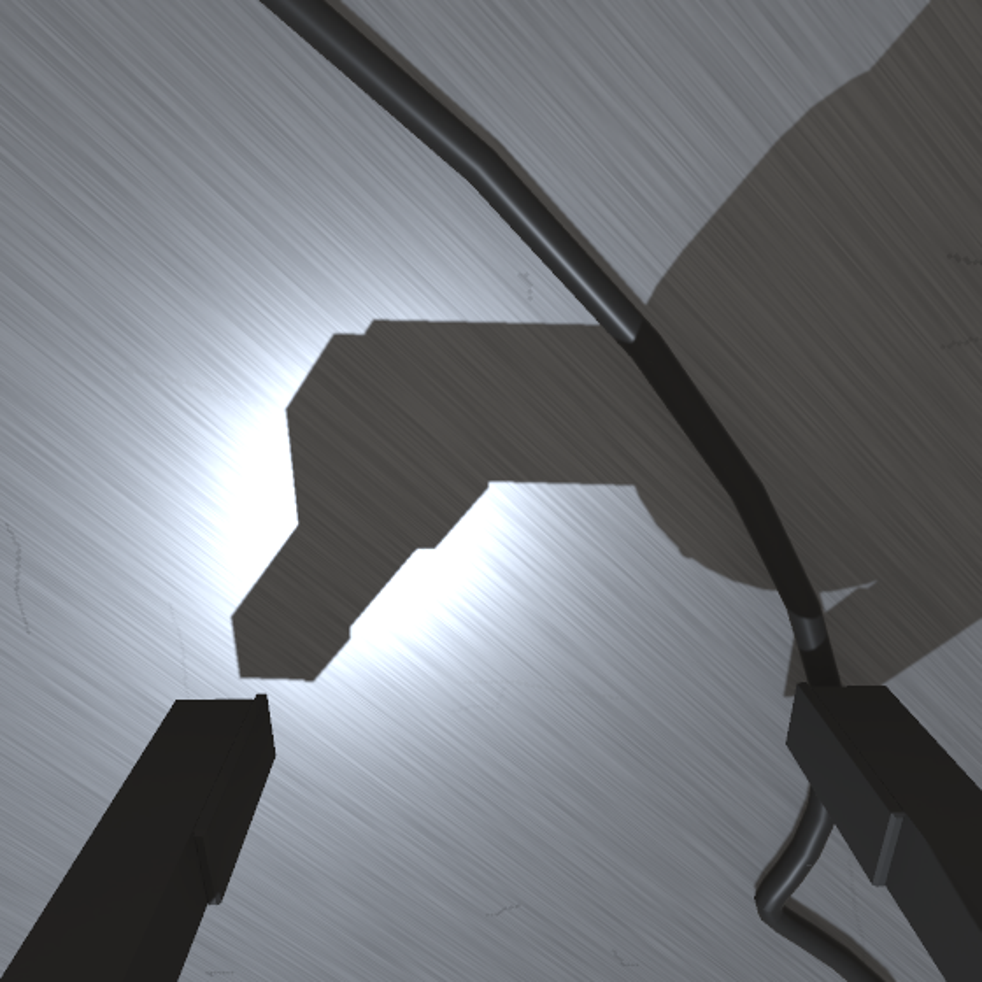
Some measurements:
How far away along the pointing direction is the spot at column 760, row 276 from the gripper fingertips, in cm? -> 1.1 cm
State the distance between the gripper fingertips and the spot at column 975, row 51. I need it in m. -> 0.119 m
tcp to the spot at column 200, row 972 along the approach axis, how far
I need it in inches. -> 0.6 in
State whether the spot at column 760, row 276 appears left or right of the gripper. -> right
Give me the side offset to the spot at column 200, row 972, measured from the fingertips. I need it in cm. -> left by 7.6 cm
